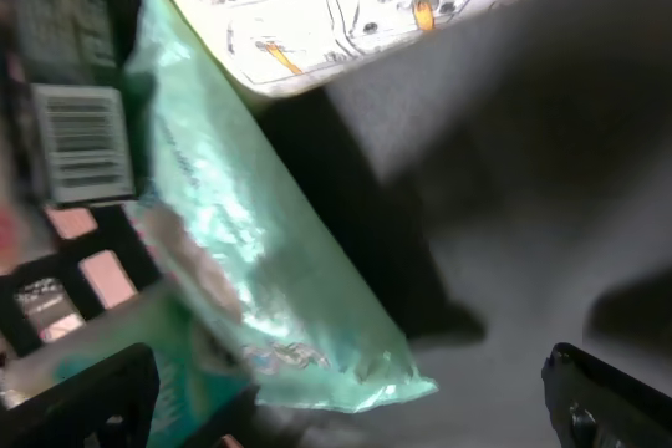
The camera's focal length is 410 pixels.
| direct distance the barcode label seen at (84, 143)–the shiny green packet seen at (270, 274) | 2.5 in |
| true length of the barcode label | 1.2 in |
